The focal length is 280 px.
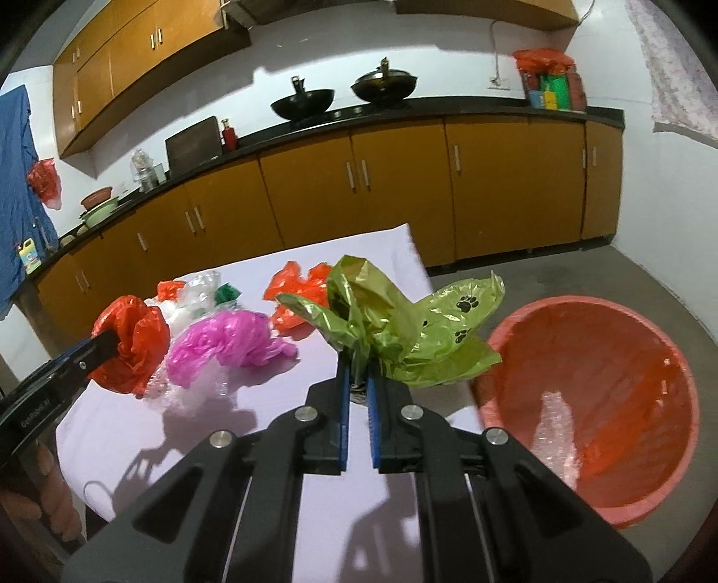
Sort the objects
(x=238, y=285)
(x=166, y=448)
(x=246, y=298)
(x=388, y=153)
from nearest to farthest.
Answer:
1. (x=166, y=448)
2. (x=246, y=298)
3. (x=238, y=285)
4. (x=388, y=153)

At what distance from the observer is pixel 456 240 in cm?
118.0

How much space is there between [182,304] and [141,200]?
1.191 meters

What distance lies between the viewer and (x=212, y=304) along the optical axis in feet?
1.076

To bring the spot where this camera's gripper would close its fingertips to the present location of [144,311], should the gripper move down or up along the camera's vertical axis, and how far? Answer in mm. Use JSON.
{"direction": "up", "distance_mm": 24}

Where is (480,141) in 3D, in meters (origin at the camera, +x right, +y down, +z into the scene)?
(0.506, -0.624, 0.930)

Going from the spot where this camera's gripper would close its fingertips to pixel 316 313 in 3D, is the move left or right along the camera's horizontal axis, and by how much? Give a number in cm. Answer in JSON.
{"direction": "left", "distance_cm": 1.8}

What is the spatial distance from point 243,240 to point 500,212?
3.858 ft

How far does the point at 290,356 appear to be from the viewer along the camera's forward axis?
11.51 inches

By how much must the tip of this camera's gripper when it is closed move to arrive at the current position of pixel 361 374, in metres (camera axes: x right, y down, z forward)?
(0.000, -0.004, -0.021)

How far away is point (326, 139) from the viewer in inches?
37.16

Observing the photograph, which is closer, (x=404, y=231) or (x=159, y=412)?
(x=159, y=412)

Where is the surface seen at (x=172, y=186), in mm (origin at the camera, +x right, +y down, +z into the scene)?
(-859, -494, 997)

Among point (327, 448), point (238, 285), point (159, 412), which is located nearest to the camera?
point (327, 448)

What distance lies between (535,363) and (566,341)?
0.175 feet

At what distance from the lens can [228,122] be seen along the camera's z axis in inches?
49.77

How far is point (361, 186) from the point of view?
1.048 metres

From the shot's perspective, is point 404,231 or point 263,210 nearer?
point 404,231

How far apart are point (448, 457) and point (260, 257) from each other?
1.875 ft

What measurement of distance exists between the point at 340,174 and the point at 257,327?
919 millimetres

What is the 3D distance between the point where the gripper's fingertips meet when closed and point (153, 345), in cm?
13.7

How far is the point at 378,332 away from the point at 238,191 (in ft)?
3.771

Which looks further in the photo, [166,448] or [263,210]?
[263,210]

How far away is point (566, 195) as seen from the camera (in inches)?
40.07

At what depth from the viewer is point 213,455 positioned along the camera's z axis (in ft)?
0.176

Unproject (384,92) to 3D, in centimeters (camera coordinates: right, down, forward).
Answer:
(12.2, -91.3, 100.4)

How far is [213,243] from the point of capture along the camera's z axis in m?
1.159
